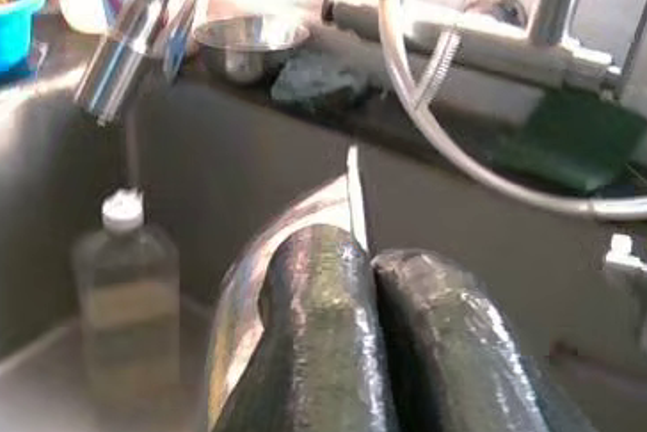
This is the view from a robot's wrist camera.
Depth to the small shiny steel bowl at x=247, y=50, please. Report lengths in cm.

51.5 cm

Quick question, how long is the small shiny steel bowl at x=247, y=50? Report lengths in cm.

7.9 cm

